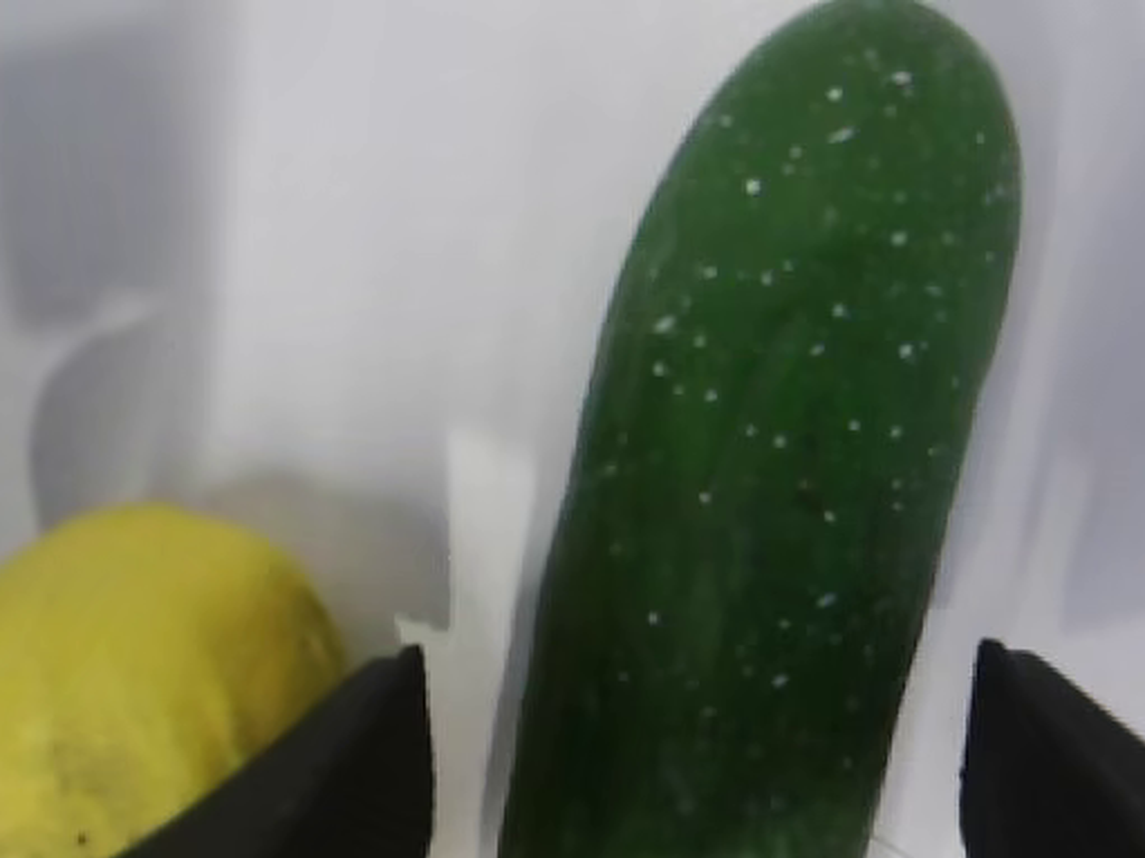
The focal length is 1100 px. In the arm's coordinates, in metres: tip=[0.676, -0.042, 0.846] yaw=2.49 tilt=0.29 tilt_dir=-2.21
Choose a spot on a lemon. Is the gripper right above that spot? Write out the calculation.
Lemon: pixel (157, 639)
Going straight down, the gripper lands at: (693, 727)
Gap right in the picture ≈ -0.053 m
Gap up in the picture ≈ 0.014 m
Picture right, in the arm's axes = (cos(yaw), sin(yaw)) = (cos(2.49), sin(2.49)) = (-0.795, 0.606)
Picture up, in the arm's axes = (-sin(yaw), cos(yaw)) = (-0.606, -0.795)
Move = gap right × picture right + gap up × picture up = -0.053 × (-0.795, 0.606) + 0.014 × (-0.606, -0.795) = (0.034, -0.043) m
Goal = tip + move = (0.676, -0.042) + (0.034, -0.043) = (0.710, -0.085) m
Distance to move = √(0.034² + (-0.043)²) = 0.055 m
Lined up (within 0.02 m)? 0.055 ≥ 0.02, so no
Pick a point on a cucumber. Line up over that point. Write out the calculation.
Cucumber: pixel (801, 337)
Going straight down, the gripper lands at: (693, 727)
Gap right in the picture ≈ 0.011 m
Gap up in the picture ≈ 0.043 m
Picture right, in the arm's axes = (cos(yaw), sin(yaw)) = (cos(2.49), sin(2.49)) = (-0.795, 0.606)
Picture up, in the arm's axes = (-sin(yaw), cos(yaw)) = (-0.606, -0.795)
Move = gap right × picture right + gap up × picture up = 0.011 × (-0.795, 0.606) + 0.043 × (-0.606, -0.795) = (-0.035, -0.028) m
Goal = tip + move = (0.676, -0.042) + (-0.035, -0.028) = (0.641, -0.070) m
Distance to move = √((-0.035)² + (-0.028)²) = 0.045 m
Lined up before the move (within 0.02 m)? 0.045 ≥ 0.02, so no
